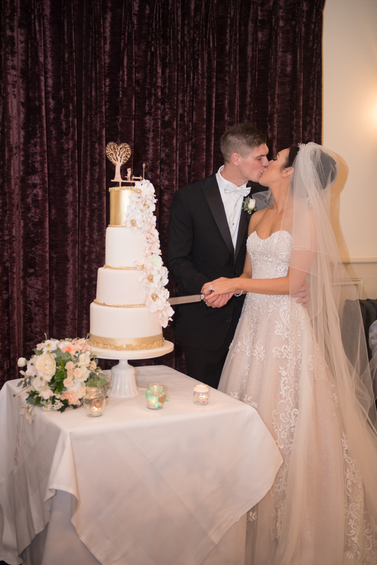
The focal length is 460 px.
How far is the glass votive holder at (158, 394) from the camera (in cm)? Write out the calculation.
Endpoints: (157, 383), (157, 409)
Physical size ≈ 10.2 cm
Size in the image = 409 − 383 = 26 px
Depth = focal length × physical size ÷ size in the image = 460 × 10.2 ÷ 26 = 180.5 cm
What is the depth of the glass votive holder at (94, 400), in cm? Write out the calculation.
Endpoints: (94, 387), (94, 417)
Physical size ≈ 11.0 cm
Size in the image = 417 − 387 = 30 px
Depth = focal length × physical size ÷ size in the image = 460 × 11.0 ÷ 30 = 168.7 cm
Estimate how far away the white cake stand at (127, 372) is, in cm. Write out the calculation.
Endpoints: (91, 351), (173, 345)
Physical size ≈ 35.3 cm
Size in the image = √((173 − 91)² + (351 − 345)²) = 82 px
Depth = focal length × physical size ÷ size in the image = 460 × 35.3 ÷ 82 = 198.0 cm
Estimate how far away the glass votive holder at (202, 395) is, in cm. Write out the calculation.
Endpoints: (201, 383), (201, 404)
Physical size ≈ 8.6 cm
Size in the image = 404 − 383 = 21 px
Depth = focal length × physical size ÷ size in the image = 460 × 8.6 ÷ 21 = 188.4 cm
